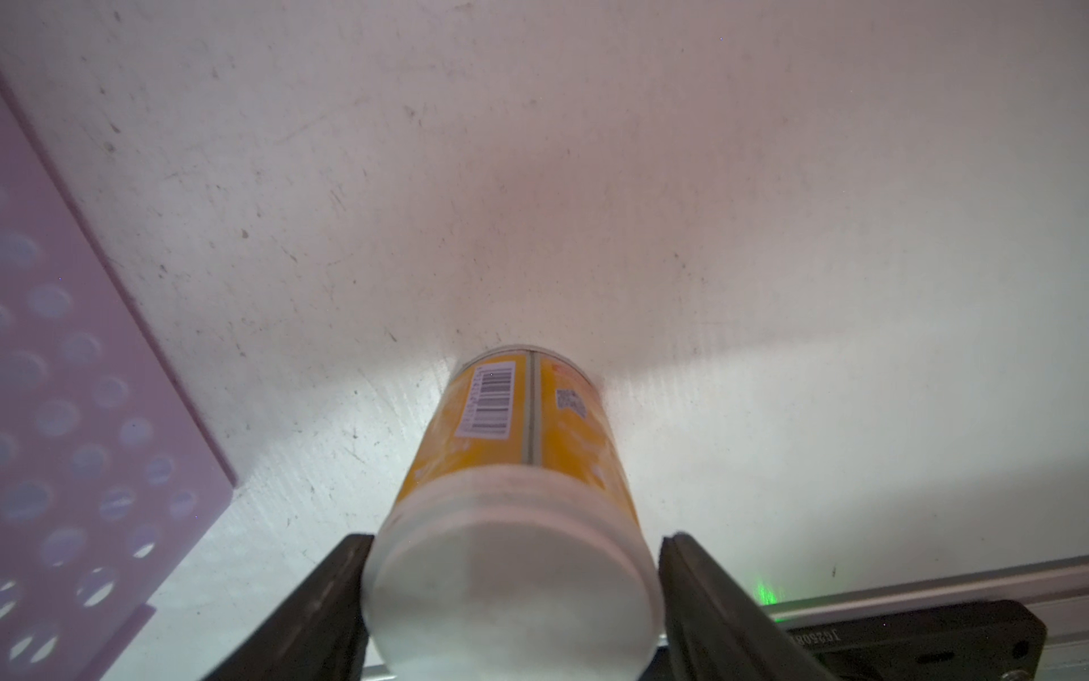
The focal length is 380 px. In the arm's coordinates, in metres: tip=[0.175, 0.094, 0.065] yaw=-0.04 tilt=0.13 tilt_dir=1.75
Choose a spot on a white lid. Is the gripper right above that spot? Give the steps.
White lid: pixel (512, 589)
Where the gripper would land: (528, 556)
Offset right in the picture ≈ -0.003 m
Offset up in the picture ≈ 0.008 m (measured parallel to the ground, though from here the point appears below the landing spot)
Picture right, in the arm's axes = (cos(yaw), sin(yaw)) = (cos(-0.04), sin(-0.04)) = (0.999, -0.040)
Picture up, in the arm's axes = (-sin(yaw), cos(yaw)) = (0.040, 0.999)
Move = offset right * picture right + offset up * picture up = -0.003 * (0.999, -0.040) + 0.008 * (0.040, 0.999) = (-0.003, 0.008) m
New position = tip + move = (0.175, 0.094) + (-0.003, 0.008) = (0.172, 0.102) m
Distance to move = sqrt((-0.003)^2 + 0.008^2) = 0.009 m
Lined up (within 0.02 m)? 0.009 < 0.02, so yes
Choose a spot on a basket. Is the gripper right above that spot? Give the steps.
Basket: pixel (88, 412)
Where the gripper would land: (528, 556)
Offset right in the picture ≈ -0.140 m
Offset up in the picture ≈ 0.018 m
Picture right, in the arm's axes = (cos(yaw), sin(yaw)) = (cos(-0.04), sin(-0.04)) = (0.999, -0.040)
Picture up, in the arm's axes = (-sin(yaw), cos(yaw)) = (0.040, 0.999)
Move = offset right * picture right + offset up * picture up = -0.140 * (0.999, -0.040) + 0.018 * (0.040, 0.999) = (-0.139, 0.024) m
New position = tip + move = (0.175, 0.094) + (-0.139, 0.024) = (0.036, 0.118) m
Distance to move = sqrt((-0.139)^2 + 0.024^2) = 0.141 m
Lined up (within 0.02 m)? 0.141 >= 0.02, so no
